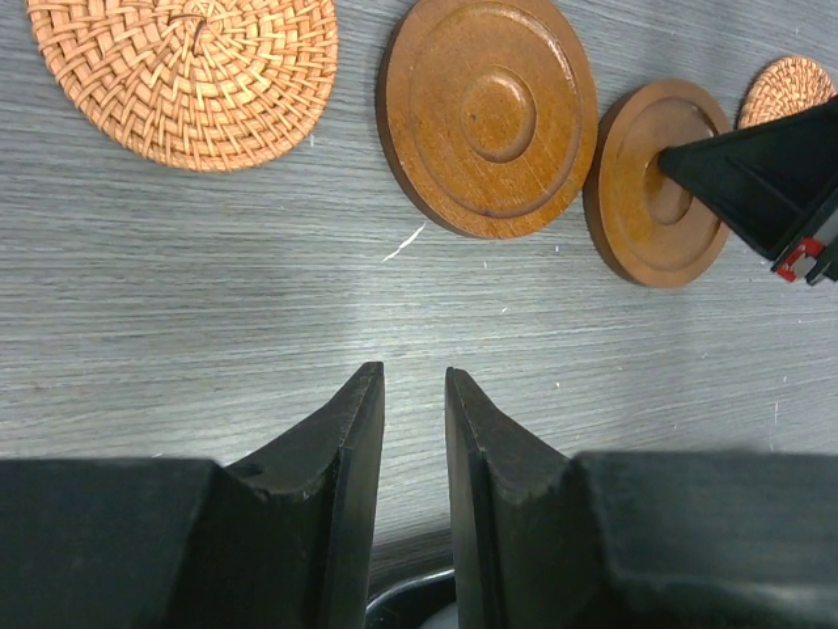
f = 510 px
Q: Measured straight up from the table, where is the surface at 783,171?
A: Measured up from the table, the surface at 783,171 is at 2.6 inches.
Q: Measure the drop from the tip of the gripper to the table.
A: The fingertips are 2.8 inches off the table.
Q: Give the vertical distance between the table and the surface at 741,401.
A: The surface at 741,401 is 0.0 inches above the table.
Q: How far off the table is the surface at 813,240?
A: Measured up from the table, the surface at 813,240 is at 3.4 inches.
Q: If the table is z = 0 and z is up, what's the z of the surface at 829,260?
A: Relative to the table, the height of the surface at 829,260 is 3.6 inches.
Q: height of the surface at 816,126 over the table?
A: Relative to the table, the height of the surface at 816,126 is 3.1 inches.
